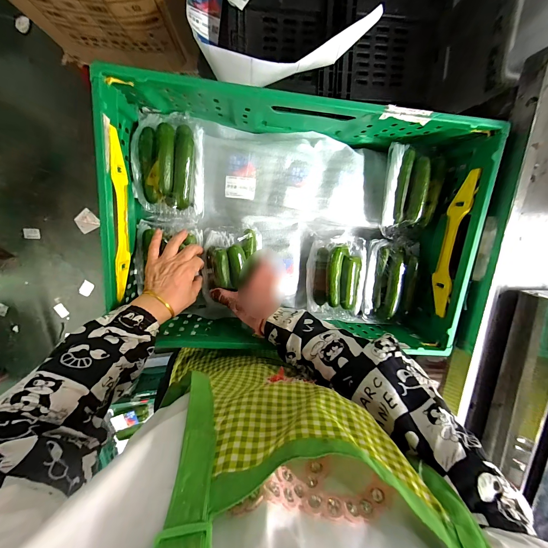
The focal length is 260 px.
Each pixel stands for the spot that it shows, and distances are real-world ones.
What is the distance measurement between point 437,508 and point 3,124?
5.341 ft

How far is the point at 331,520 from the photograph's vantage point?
0.549 ft

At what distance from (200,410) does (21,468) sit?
0.493 ft

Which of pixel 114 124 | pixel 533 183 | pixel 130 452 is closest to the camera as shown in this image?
pixel 130 452

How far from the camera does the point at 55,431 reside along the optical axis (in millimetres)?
271

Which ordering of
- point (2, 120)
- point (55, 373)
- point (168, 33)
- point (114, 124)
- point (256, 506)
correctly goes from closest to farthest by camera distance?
point (256, 506) → point (55, 373) → point (114, 124) → point (168, 33) → point (2, 120)

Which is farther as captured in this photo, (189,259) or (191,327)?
(191,327)

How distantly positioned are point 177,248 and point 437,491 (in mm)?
441

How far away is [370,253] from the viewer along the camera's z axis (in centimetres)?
56.6

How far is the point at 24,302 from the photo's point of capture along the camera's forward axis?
48.47 inches

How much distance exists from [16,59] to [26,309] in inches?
41.56

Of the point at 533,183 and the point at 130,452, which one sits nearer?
the point at 130,452

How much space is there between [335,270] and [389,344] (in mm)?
224

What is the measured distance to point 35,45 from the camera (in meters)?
1.05

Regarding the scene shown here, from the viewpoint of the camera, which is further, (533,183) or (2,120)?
(2,120)

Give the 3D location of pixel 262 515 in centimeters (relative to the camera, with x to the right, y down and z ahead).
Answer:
(-0.7, 14.5, 15.7)

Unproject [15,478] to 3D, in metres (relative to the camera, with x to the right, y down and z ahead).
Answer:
(-0.207, 0.164, 0.210)

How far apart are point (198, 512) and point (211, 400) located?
0.10 m

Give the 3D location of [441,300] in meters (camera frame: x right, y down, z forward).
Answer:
(0.324, 0.052, 0.507)

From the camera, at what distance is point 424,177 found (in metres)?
0.49

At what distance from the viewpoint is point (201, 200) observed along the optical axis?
0.49 metres

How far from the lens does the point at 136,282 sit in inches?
20.02

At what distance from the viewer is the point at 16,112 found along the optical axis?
3.203 feet
